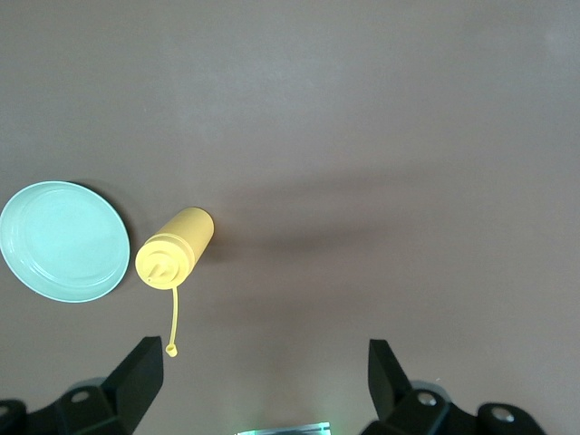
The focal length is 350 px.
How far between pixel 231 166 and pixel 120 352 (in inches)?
15.46

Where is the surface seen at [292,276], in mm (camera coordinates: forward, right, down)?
(589, 0, 97)

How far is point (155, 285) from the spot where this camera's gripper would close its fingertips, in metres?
0.287

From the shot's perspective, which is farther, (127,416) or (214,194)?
(214,194)

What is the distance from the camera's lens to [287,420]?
2.196ft

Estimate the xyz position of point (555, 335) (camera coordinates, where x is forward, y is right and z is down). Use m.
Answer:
(0.634, 0.480, 0.213)

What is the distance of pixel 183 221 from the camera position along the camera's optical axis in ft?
1.561

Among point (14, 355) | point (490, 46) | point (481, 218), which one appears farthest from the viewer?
point (14, 355)

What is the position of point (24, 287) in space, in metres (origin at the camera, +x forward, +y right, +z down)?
(0.584, -0.451, 0.116)

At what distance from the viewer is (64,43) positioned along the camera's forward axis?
0.489 m

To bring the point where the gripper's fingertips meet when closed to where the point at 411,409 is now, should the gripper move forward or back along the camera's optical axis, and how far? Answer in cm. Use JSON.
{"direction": "back", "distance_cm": 6.4}

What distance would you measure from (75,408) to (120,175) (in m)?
0.499

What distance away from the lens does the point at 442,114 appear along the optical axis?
52.6 cm

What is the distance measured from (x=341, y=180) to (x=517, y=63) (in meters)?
0.307

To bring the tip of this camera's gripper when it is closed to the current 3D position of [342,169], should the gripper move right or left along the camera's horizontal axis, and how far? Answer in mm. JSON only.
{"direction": "right", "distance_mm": 88}

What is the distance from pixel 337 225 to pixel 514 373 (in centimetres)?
45.4

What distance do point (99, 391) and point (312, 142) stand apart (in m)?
0.466

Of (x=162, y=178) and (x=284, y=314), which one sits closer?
(x=162, y=178)

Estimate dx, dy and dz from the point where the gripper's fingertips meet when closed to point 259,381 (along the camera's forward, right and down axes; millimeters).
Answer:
(480, -49, 239)

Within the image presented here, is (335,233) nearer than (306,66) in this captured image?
No

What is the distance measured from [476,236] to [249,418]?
20.90 inches

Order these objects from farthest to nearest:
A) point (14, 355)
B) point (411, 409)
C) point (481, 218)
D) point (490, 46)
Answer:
point (14, 355) > point (481, 218) > point (490, 46) > point (411, 409)

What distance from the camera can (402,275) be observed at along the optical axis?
595 millimetres

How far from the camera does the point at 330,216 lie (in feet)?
1.848

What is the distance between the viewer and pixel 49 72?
49.9cm

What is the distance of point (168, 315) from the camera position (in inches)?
23.80

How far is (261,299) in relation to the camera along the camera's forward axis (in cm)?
60.0
